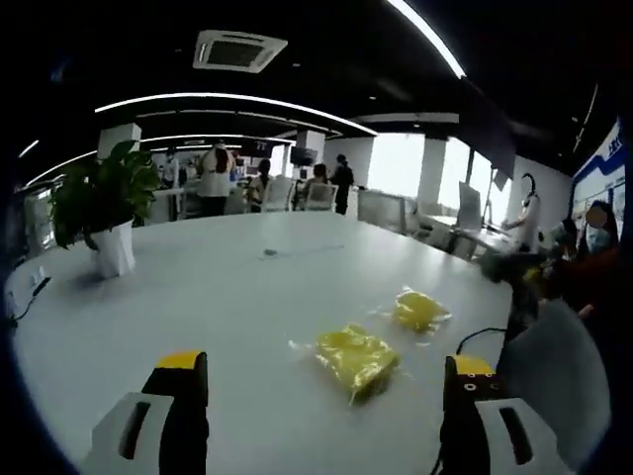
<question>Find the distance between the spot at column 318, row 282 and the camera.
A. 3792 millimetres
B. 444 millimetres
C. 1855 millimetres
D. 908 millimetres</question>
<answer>B. 444 millimetres</answer>
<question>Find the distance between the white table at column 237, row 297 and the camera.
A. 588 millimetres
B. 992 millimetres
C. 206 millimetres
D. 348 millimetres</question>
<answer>D. 348 millimetres</answer>
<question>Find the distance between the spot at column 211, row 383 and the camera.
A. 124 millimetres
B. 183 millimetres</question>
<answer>B. 183 millimetres</answer>
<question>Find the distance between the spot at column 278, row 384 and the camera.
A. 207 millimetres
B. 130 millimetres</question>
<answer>A. 207 millimetres</answer>
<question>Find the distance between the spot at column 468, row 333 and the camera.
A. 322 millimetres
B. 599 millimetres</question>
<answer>A. 322 millimetres</answer>
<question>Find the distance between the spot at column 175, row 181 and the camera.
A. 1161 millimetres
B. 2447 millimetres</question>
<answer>B. 2447 millimetres</answer>
